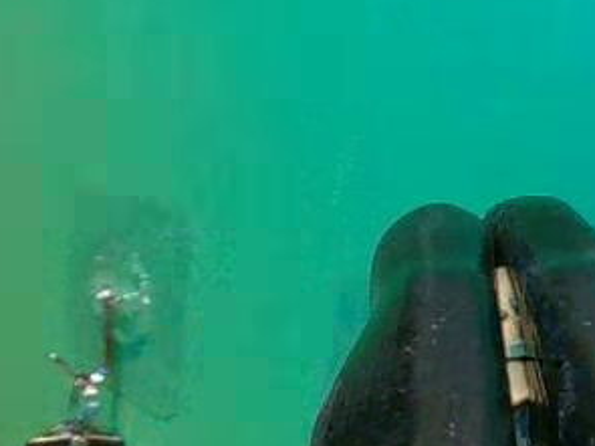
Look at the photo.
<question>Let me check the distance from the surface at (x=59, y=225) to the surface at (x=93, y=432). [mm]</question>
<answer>approximately 61 millimeters</answer>
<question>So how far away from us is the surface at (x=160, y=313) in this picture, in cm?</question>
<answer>approximately 22.3 centimeters</answer>
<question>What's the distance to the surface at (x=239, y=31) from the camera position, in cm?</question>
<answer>approximately 18.9 centimeters</answer>
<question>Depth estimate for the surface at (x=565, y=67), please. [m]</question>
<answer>approximately 0.128 meters</answer>
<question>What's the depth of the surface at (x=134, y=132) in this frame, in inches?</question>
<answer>approximately 8.8 inches</answer>
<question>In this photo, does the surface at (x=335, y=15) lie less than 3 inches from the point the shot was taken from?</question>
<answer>no</answer>
